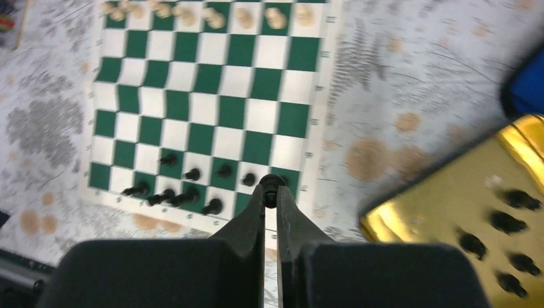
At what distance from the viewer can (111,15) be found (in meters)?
0.370

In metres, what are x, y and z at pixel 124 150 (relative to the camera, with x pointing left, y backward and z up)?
(0.203, -0.373, 0.009)

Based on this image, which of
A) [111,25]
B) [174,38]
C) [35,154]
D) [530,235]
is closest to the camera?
[530,235]

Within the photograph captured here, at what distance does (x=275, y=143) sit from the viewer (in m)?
0.318

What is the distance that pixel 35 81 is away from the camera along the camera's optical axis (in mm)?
411

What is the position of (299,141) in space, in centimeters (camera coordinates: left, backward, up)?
(-2.8, -31.1, 1.8)

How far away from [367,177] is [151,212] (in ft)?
0.909

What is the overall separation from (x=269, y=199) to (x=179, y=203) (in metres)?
0.233

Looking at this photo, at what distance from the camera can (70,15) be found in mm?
389

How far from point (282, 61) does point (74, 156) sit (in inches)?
12.93

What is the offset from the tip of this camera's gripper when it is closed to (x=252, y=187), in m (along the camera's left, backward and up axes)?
(0.025, -0.178, -0.018)

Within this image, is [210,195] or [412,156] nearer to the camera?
[412,156]

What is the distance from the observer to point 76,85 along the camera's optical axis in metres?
0.391

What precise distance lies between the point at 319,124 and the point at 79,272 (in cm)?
28.7

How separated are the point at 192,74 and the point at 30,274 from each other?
0.400 metres

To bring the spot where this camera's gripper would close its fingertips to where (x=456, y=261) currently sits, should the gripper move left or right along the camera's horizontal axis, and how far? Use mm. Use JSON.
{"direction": "right", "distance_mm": 22}

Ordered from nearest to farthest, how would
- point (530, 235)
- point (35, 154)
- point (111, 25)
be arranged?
point (530, 235) < point (111, 25) < point (35, 154)

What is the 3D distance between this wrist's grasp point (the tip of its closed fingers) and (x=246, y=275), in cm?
10.1

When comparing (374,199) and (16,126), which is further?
(16,126)

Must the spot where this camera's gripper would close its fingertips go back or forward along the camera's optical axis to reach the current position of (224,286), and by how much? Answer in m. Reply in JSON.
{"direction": "back", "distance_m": 0.114}

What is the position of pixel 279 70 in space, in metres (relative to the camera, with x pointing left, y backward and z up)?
(-0.005, -0.314, 0.098)

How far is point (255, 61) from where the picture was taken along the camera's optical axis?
32.0 cm

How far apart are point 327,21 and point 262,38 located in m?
0.074

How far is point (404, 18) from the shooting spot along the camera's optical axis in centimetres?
28.1

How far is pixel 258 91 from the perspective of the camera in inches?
12.60

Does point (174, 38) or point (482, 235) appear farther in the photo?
point (174, 38)

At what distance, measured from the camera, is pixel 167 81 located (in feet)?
1.151
